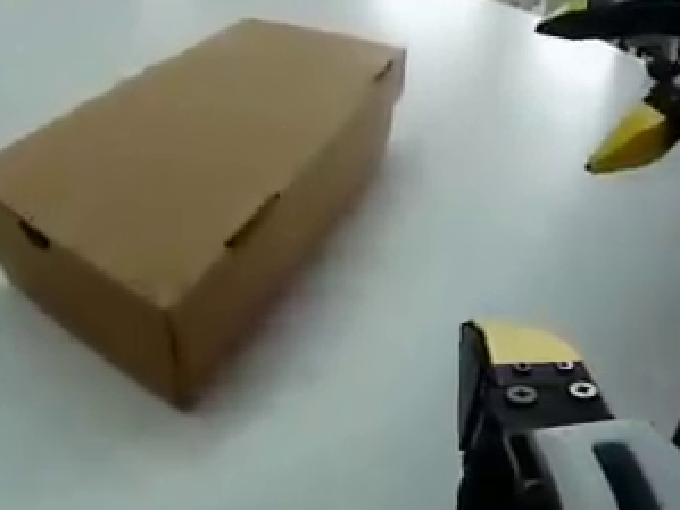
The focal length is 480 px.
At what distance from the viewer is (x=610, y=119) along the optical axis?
508 millimetres

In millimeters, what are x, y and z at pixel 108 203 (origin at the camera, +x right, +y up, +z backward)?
(-104, 20, -199)

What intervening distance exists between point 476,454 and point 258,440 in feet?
0.525

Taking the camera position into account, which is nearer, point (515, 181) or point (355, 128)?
point (355, 128)

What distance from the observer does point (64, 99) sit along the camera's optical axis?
0.429 m

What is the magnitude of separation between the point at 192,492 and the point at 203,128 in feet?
0.632

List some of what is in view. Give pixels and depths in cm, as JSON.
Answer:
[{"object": "white table", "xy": [460, 73], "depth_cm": 55.7}, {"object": "shoe box", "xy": [192, 192], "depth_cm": 21.2}]

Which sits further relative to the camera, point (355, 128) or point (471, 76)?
point (471, 76)

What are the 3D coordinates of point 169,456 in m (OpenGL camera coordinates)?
(-0.074, -0.103, -0.214)

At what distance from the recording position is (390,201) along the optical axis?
1.219 ft

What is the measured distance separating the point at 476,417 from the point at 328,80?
25.7 cm

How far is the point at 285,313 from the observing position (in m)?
0.287

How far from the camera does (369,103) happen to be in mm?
305

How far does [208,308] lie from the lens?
0.196m

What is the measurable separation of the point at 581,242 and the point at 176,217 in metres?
0.308

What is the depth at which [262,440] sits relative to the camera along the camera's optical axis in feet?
0.751

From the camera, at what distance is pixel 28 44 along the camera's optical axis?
53.1cm

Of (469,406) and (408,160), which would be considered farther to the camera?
(408,160)
